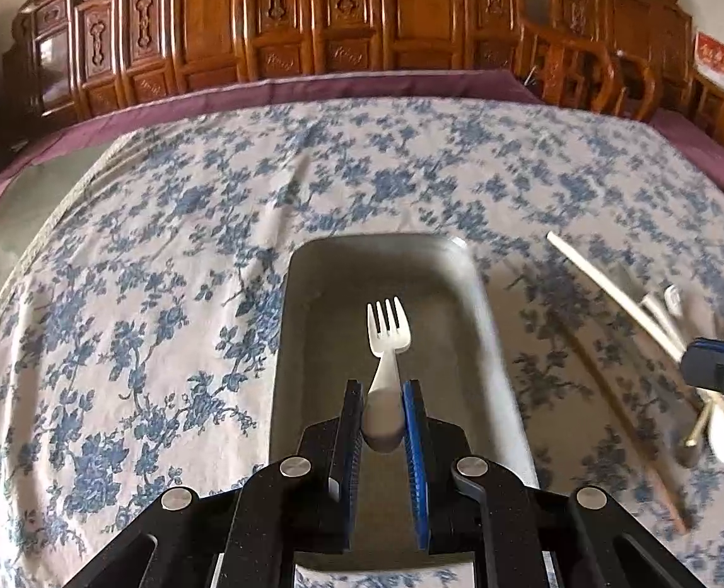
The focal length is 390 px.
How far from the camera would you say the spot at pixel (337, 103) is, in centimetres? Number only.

59.1

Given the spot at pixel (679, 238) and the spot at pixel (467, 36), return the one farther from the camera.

spot at pixel (467, 36)

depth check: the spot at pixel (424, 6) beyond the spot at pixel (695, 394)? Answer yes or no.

Yes

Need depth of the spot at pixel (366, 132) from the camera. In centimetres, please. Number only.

50.5

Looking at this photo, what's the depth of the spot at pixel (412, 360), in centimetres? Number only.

25.8

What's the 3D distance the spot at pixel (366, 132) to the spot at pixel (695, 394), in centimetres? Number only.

49.4

